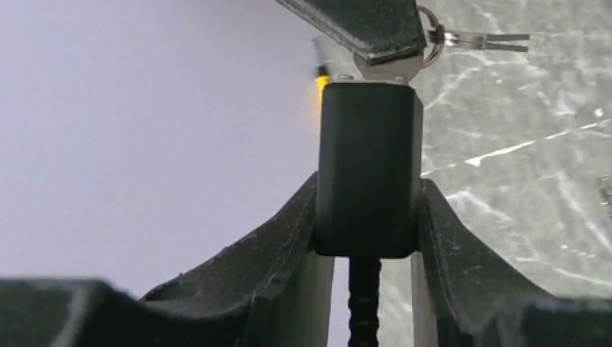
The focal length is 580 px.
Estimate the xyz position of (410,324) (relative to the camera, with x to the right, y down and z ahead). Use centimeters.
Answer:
(13.3, 19.0, 73.2)

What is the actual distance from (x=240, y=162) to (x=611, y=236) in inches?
19.52

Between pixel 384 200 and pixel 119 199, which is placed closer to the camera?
pixel 384 200

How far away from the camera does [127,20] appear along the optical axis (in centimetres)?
76.9

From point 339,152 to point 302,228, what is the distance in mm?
16

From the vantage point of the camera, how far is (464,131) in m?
0.609

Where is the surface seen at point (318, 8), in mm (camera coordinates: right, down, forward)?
(3, -33, 116)

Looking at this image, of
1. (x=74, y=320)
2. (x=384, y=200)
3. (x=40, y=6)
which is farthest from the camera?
(x=40, y=6)

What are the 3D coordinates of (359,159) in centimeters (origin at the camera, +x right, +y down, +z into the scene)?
(0.9, -0.2, 9.9)

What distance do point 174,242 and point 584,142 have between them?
502mm

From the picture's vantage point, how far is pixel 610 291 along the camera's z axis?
1.524 feet

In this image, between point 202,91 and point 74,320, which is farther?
point 202,91

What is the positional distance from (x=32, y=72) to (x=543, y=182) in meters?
0.584

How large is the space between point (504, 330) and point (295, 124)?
0.811m

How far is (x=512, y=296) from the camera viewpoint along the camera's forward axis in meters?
0.073

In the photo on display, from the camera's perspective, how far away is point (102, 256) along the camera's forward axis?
0.719m

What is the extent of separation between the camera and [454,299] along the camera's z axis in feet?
0.237

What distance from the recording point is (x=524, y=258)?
549 millimetres

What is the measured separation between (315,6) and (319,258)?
1.97 inches

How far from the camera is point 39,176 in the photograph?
0.703 metres

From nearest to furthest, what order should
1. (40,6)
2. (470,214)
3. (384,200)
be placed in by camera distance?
(384,200) < (470,214) < (40,6)

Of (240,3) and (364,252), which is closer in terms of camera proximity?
(364,252)

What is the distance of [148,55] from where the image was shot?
77.5 centimetres
